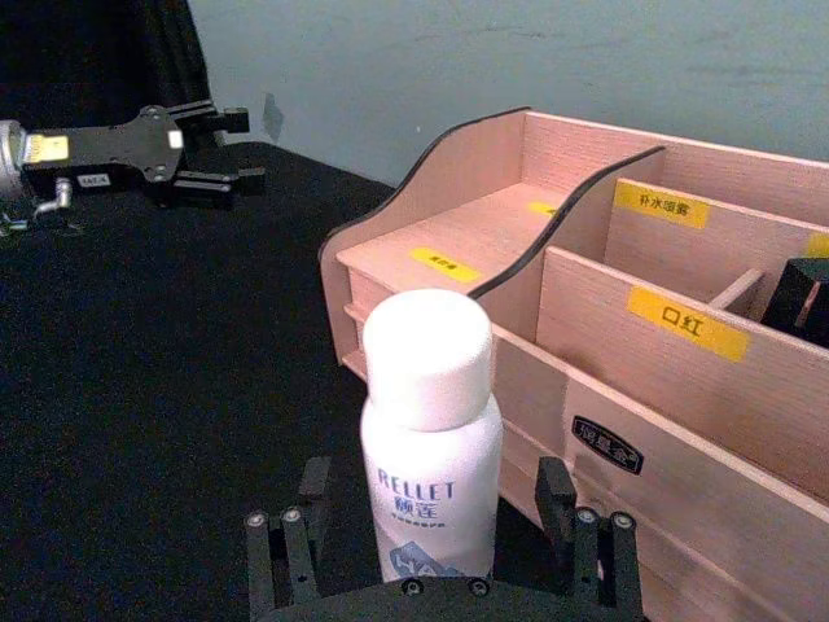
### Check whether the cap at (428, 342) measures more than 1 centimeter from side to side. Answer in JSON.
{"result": true}

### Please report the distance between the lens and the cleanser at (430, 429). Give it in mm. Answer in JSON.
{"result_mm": 139}

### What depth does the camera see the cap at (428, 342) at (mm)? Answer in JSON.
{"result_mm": 134}

